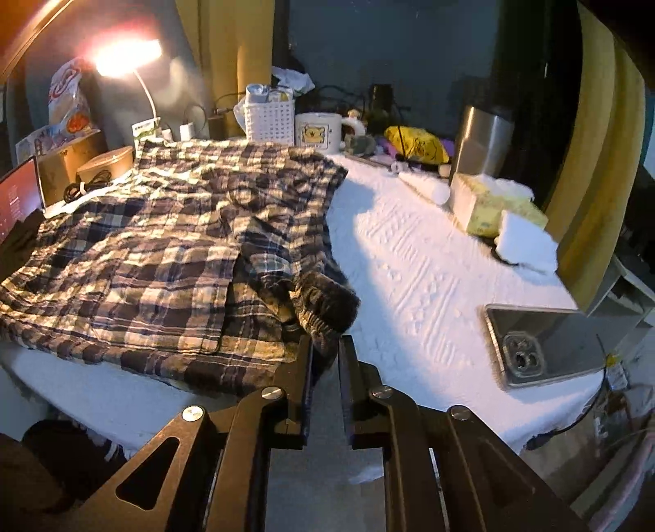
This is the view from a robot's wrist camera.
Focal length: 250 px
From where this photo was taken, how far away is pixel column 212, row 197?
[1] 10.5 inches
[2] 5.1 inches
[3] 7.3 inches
1
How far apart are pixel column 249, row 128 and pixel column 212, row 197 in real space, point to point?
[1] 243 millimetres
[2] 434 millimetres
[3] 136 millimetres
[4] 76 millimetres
1
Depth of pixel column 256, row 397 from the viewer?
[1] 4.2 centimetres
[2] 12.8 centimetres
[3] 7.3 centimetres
3
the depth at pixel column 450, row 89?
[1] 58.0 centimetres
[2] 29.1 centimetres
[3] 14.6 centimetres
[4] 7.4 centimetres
1
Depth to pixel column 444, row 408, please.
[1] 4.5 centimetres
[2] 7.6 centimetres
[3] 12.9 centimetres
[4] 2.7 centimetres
3
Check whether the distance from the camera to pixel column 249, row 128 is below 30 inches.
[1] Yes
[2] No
1
